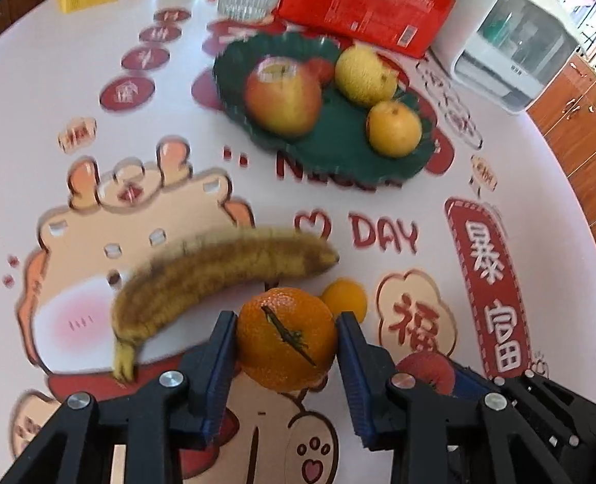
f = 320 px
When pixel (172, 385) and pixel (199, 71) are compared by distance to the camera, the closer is pixel (172, 385).
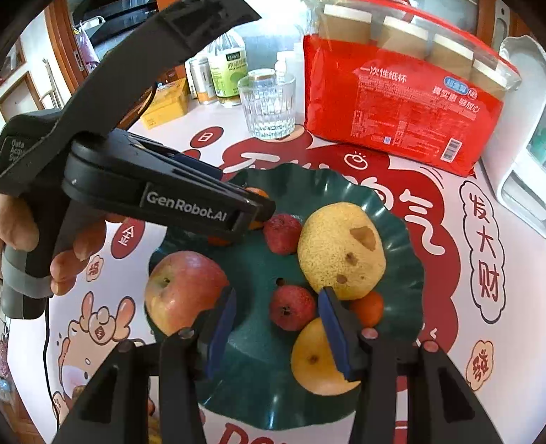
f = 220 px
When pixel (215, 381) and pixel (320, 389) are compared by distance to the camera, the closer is pixel (320, 389).
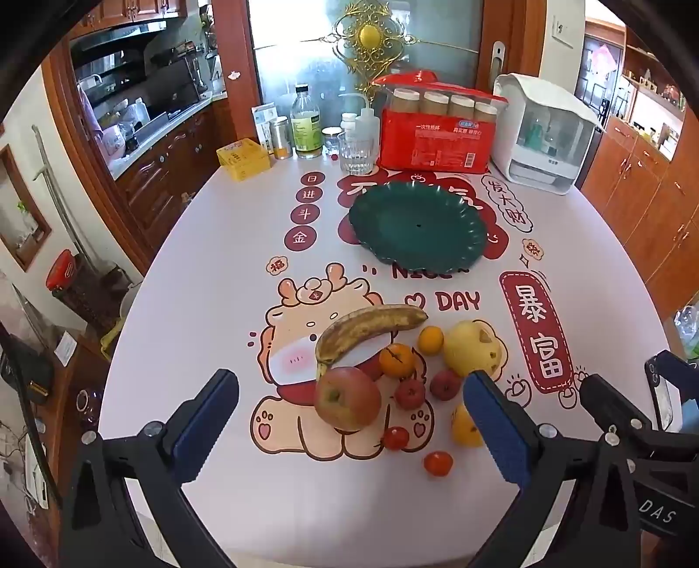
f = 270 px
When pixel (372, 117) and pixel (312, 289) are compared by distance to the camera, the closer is pixel (312, 289).
